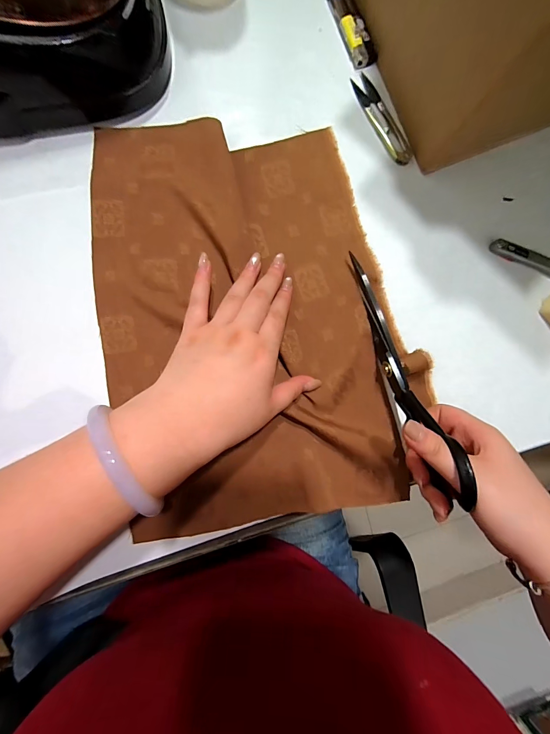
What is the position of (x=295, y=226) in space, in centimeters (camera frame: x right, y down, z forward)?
(2.1, -13.9, 32.0)

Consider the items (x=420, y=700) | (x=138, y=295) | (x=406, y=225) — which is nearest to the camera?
(x=420, y=700)

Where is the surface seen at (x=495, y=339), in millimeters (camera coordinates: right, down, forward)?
(230, -29, 338)

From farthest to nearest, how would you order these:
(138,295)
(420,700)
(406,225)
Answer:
(406,225) > (138,295) > (420,700)

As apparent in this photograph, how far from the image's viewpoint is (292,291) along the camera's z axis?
1.020 ft

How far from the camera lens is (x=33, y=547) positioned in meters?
0.18

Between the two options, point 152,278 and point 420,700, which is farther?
point 152,278

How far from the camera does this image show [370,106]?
332 millimetres

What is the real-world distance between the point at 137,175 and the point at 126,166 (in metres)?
0.01

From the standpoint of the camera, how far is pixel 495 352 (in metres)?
0.34

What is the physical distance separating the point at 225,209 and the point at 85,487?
0.820ft

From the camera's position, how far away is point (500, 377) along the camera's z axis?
34.0 centimetres

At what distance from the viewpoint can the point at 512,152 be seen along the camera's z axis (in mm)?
350

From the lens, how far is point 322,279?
0.32 metres

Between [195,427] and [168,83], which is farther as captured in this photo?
[168,83]

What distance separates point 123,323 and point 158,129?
18.4cm

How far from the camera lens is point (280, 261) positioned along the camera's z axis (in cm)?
30.9

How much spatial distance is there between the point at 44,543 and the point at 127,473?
2.18 inches

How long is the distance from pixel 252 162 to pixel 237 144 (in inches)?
0.85

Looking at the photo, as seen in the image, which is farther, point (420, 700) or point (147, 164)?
point (147, 164)

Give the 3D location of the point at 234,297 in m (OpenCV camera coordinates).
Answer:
(-0.035, -0.060, 0.282)

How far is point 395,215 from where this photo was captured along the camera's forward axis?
1.090ft

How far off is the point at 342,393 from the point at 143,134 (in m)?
0.31
